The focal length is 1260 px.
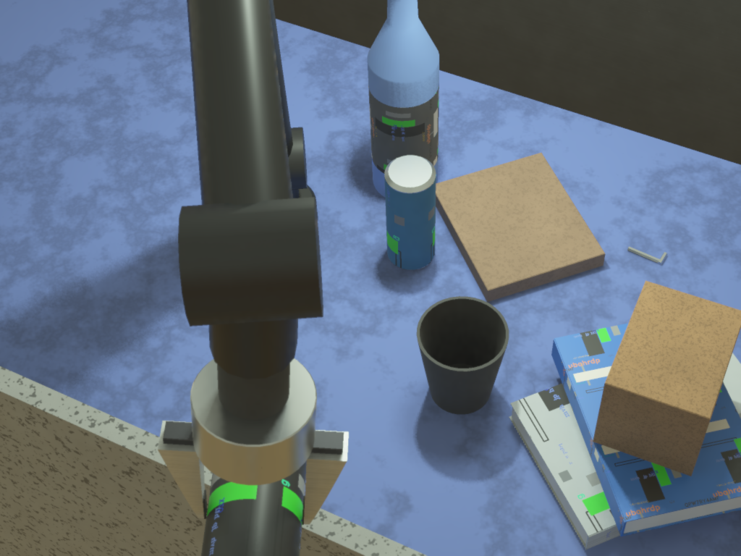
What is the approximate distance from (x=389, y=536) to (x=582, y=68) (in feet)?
3.135

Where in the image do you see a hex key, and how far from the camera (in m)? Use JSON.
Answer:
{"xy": [648, 256], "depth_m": 1.385}

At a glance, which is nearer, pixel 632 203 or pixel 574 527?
pixel 574 527

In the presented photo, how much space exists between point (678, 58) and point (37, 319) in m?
0.982

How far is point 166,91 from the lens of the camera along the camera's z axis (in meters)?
1.580

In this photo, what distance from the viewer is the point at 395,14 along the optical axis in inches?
49.89

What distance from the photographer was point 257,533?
0.828m

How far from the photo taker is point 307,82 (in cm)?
158.1

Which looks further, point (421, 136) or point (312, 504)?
point (421, 136)

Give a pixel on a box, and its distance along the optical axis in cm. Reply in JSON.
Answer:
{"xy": [517, 226], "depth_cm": 139.5}

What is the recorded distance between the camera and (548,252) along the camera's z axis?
4.498 feet

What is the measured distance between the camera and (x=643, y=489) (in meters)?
1.152

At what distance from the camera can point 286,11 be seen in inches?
83.30

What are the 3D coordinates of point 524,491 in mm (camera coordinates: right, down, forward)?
(148, 206, 1215)

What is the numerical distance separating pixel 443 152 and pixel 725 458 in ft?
1.697

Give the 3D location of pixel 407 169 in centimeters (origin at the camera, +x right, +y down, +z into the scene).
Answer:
(3.8, -11.2, 130.1)

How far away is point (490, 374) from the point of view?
1.216 metres

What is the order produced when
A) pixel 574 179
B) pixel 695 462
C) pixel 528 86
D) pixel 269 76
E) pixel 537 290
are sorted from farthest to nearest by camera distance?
1. pixel 528 86
2. pixel 574 179
3. pixel 537 290
4. pixel 695 462
5. pixel 269 76

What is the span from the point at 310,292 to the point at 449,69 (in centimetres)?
142.9
